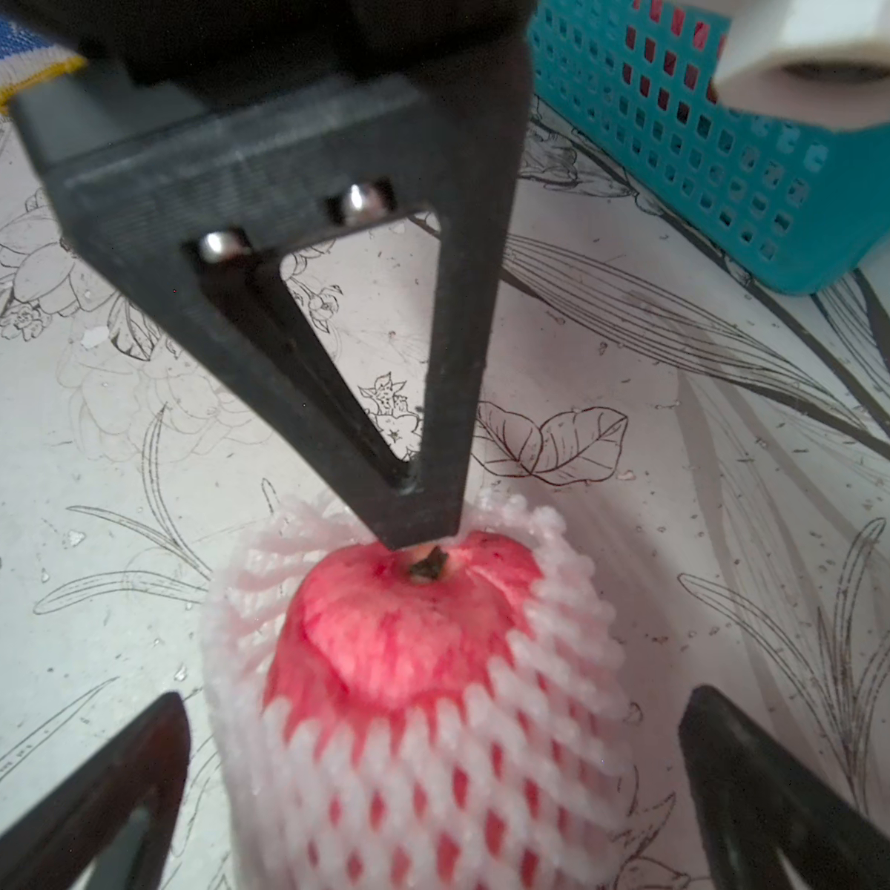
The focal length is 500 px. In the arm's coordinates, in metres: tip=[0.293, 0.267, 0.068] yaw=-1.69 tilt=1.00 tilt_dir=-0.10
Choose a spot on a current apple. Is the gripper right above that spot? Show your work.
Current apple: pixel (410, 624)
Spot straight below the gripper: (437, 722)
Gap right in the image ≈ -0.005 m
Gap up in the image ≈ 0.016 m
Image right, in the arm's axes = (cos(yaw), sin(yaw)) = (cos(-1.69), sin(-1.69)) = (-0.119, -0.993)
Image up, in the arm's axes = (-sin(yaw), cos(yaw)) = (0.993, -0.119)
Move = gap right × image right + gap up × image up = -0.005 × (-0.119, -0.993) + 0.016 × (0.993, -0.119) = (0.016, 0.003) m
Target = tip + move = (0.293, 0.267) + (0.016, 0.003) = (0.309, 0.270) m
Length of the move = √(0.016² + 0.003²) = 0.016 m
Lined up (within 0.02 m)? 0.016 < 0.02, so yes
